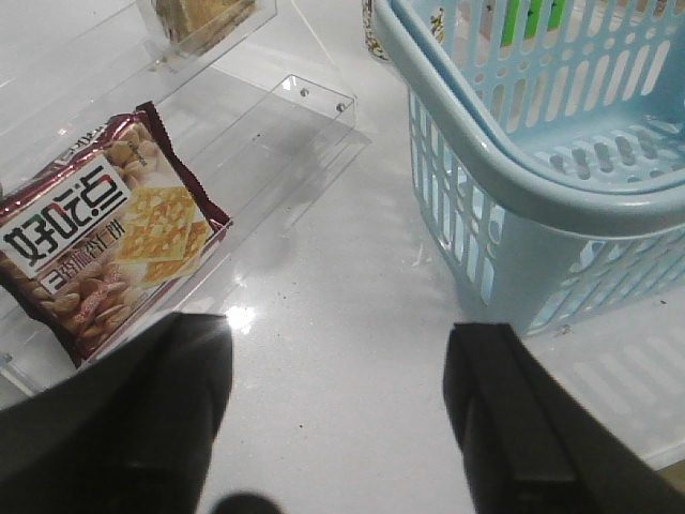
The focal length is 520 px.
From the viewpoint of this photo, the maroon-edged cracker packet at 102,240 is 34.0 centimeters away.
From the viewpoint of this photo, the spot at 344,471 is 32.6 centimeters away.
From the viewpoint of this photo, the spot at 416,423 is 34.2 centimeters away.
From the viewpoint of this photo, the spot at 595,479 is 6.9 centimeters away.
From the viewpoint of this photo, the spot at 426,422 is 34.1 centimeters away.
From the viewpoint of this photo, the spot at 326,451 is 33.4 centimeters away.
